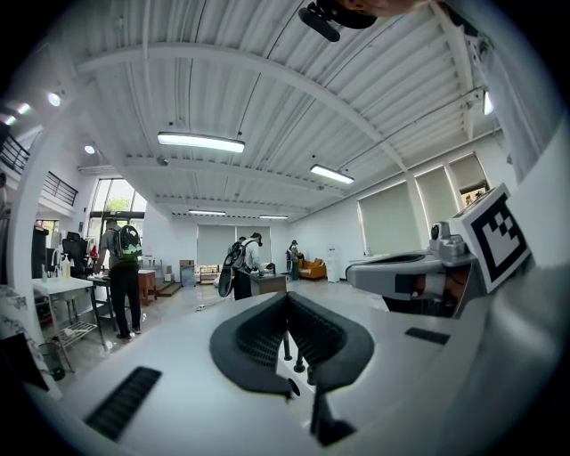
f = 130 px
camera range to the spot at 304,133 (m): 1.86
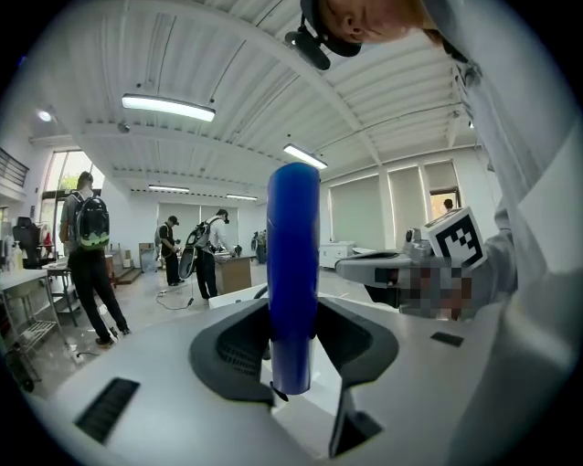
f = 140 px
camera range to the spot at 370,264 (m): 0.17
